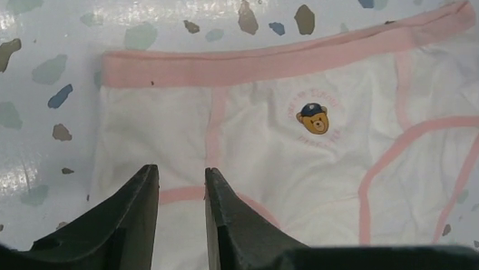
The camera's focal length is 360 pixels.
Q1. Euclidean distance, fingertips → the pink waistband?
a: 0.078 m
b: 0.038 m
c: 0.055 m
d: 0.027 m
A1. a

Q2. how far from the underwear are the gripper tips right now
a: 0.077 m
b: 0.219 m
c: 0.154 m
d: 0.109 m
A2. c

